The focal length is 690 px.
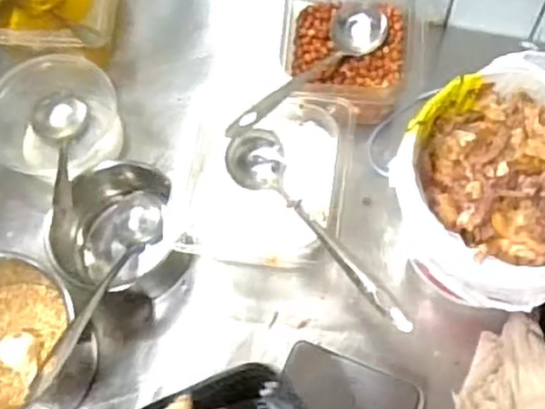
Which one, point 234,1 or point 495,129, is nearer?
point 495,129

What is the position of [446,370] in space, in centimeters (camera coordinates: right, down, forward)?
(16.7, 15.9, 65.0)

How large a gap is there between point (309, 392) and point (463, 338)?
0.541 ft

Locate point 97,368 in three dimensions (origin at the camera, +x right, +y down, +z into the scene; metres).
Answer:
(-0.170, 0.160, 0.681)

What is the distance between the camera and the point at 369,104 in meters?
0.751

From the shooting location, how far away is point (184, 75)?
2.681ft

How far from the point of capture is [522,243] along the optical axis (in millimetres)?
565

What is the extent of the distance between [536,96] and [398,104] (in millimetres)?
172

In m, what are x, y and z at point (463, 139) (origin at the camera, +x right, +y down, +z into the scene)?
(0.169, -0.057, 0.604)

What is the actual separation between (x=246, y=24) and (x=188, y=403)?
477mm

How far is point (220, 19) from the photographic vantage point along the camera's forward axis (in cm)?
84.4

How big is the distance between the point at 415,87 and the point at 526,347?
11.86 inches

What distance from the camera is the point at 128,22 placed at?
0.859 m

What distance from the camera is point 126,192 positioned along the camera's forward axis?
725mm

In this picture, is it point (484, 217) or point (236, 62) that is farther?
point (236, 62)

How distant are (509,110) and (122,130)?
16.39 inches

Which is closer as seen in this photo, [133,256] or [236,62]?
[133,256]

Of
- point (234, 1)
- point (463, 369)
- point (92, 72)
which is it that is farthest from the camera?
point (234, 1)

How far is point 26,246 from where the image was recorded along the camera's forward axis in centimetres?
75.1

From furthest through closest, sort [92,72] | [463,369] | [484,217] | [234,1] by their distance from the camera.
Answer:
[234,1], [92,72], [463,369], [484,217]

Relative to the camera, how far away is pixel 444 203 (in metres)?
0.589

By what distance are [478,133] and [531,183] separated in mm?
72

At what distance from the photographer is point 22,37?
0.786 m
